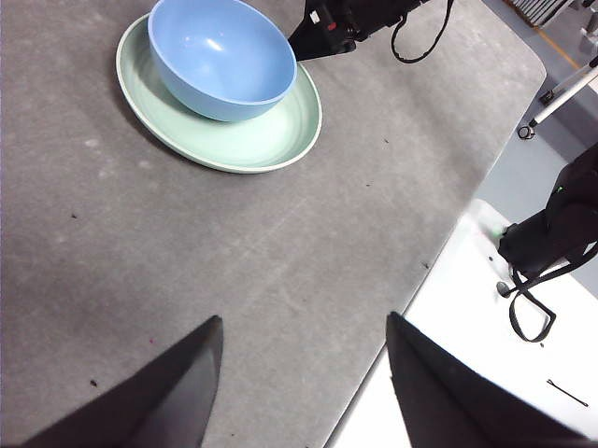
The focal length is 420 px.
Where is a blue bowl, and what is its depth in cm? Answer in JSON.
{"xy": [222, 58], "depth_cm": 44.8}
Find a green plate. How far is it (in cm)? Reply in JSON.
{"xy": [263, 144], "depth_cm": 42.5}
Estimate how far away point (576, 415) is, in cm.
44.0
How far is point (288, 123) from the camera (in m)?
0.447
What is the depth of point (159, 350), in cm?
30.0
